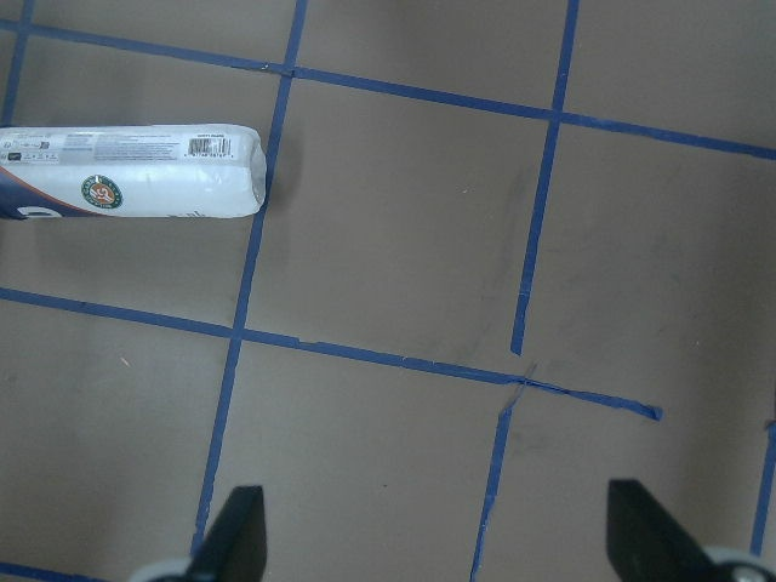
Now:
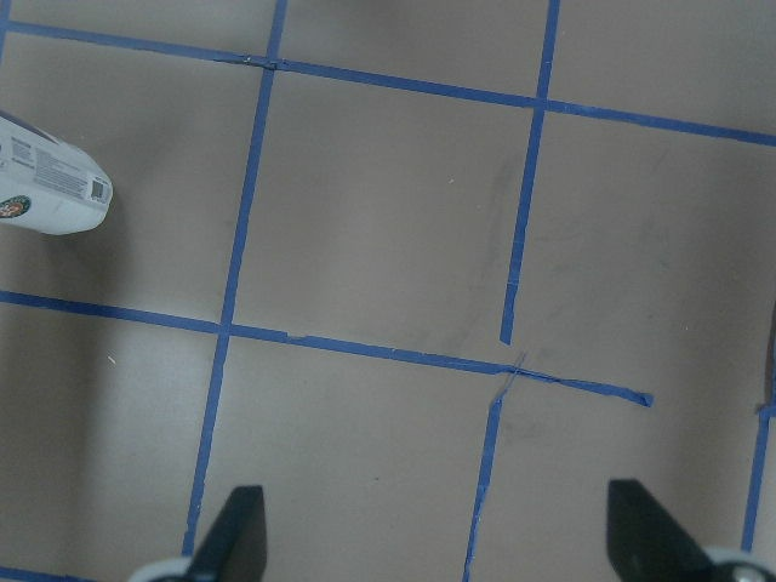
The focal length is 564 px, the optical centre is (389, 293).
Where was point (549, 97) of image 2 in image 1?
[565, 109]
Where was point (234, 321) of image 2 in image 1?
[247, 326]
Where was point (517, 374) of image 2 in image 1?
[526, 384]
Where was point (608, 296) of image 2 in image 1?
[619, 309]
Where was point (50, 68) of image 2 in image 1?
[70, 72]
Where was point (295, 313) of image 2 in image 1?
[307, 319]
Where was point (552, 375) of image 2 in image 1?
[561, 386]
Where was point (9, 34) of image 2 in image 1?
[30, 37]
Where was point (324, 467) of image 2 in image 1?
[332, 473]
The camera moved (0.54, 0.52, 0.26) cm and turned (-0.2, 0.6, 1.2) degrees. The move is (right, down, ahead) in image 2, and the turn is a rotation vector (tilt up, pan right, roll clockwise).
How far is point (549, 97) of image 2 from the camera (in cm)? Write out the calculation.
Match in image 1: (565, 109)
Lens distortion: small
Without the rotation = (565, 109) rotated by (0.2, -0.6, -1.2) degrees = (555, 104)
Parallax in y = 104 - 97 = 7 px, too small to triangulate
Estimated depth ≈ 50.2 cm
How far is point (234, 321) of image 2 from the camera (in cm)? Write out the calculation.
Match in image 1: (247, 326)
Lens distortion: small
Without the rotation = (247, 326) rotated by (0.2, -0.6, -1.2) degrees = (241, 327)
Parallax in x = 241 - 234 = 7 px, too small to triangulate
Estimated depth ≈ 49.4 cm
